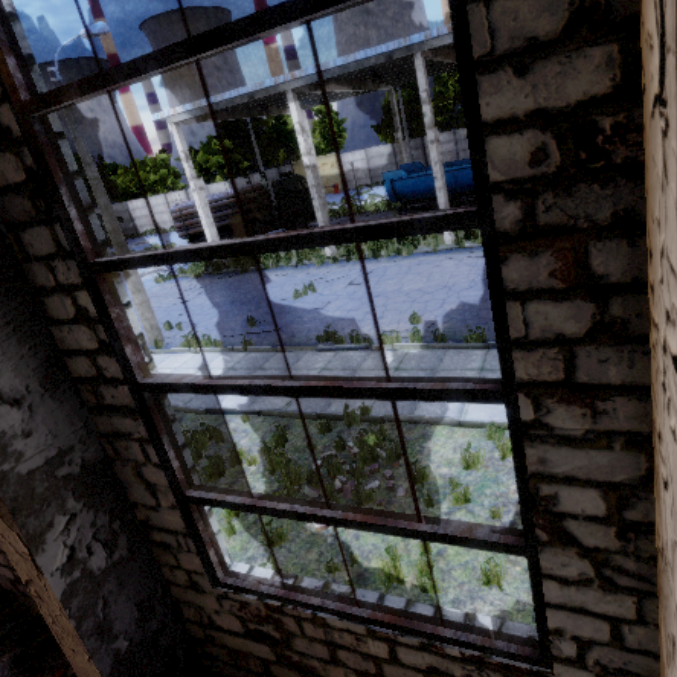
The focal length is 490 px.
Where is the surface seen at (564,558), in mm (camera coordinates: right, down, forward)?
(1304, 1247, 2833)

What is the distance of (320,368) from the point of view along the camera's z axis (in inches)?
494

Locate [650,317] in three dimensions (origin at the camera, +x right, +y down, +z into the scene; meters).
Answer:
(1.34, -0.09, 2.01)

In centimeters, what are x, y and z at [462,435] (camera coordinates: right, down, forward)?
(222, 167, 867)

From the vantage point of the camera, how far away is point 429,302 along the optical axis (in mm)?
14935

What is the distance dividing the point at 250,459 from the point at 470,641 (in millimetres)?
6355

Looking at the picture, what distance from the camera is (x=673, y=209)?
1227 mm

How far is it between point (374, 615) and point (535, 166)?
3499 millimetres

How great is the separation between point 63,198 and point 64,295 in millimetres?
754

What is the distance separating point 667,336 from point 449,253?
715 inches

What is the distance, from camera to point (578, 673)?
319cm

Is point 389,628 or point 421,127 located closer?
point 389,628

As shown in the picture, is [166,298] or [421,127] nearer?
[166,298]

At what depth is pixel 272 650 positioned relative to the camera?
473cm

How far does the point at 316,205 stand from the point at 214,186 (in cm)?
2750

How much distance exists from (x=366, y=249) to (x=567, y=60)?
21.8m

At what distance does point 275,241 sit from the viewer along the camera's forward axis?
275 cm

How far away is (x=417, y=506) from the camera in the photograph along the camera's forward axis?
7438 mm

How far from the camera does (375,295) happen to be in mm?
16798

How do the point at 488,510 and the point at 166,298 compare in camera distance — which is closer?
the point at 488,510

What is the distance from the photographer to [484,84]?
1.91 m

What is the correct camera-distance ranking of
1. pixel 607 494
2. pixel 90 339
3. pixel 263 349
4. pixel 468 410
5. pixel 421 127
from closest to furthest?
1. pixel 607 494
2. pixel 90 339
3. pixel 468 410
4. pixel 263 349
5. pixel 421 127

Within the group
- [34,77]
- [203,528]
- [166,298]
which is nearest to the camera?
[34,77]
